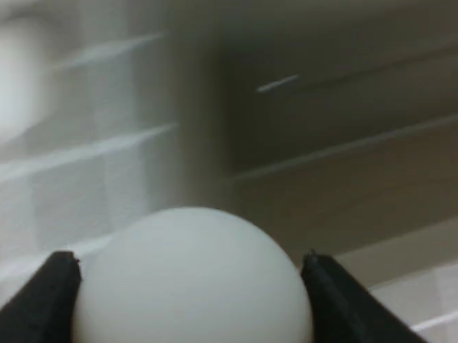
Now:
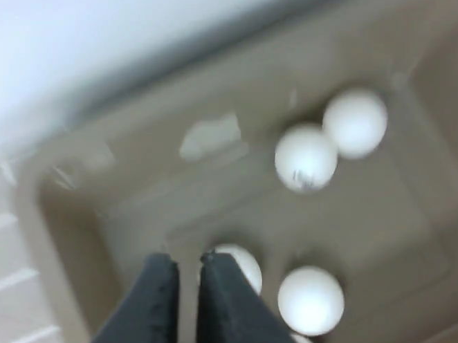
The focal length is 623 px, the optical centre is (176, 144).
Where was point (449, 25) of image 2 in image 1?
out of view
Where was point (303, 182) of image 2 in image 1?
out of view
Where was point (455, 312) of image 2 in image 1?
out of view
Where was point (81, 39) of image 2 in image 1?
out of view
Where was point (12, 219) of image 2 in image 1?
out of view
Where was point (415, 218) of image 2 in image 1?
out of view
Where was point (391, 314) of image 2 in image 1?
out of view
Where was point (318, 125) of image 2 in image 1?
out of view
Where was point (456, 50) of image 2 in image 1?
out of view
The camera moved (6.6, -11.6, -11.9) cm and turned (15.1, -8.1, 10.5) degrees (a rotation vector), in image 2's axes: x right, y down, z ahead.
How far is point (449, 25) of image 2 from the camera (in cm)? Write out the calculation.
Match in image 1: out of view, so can't triangulate
Depth by eye: about 37.8 cm
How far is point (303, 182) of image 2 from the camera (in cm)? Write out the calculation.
Match in image 1: out of view, so can't triangulate
Depth by eye: about 39.2 cm
